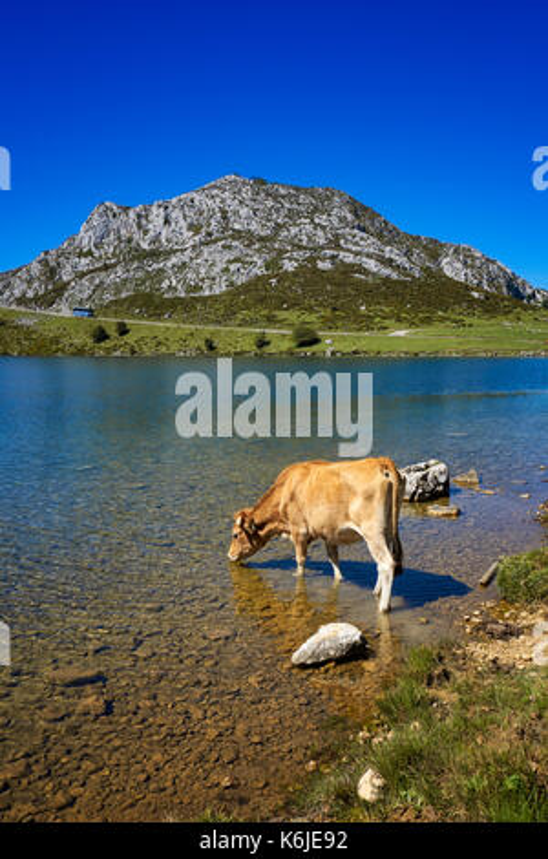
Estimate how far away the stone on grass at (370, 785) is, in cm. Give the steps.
Edge pixels: (370, 767), (370, 803)
Actual size ≈ 36.2 cm
Apparent size = 803 - 767 = 36 px
Focal length ≈ 560 px
Distance from the camera = focal length · actual size / apparent size = 560 · 36.2 / 36 = 563.1 cm
